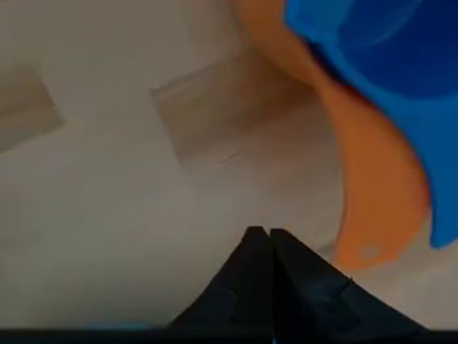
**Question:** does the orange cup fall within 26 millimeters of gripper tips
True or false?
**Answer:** false

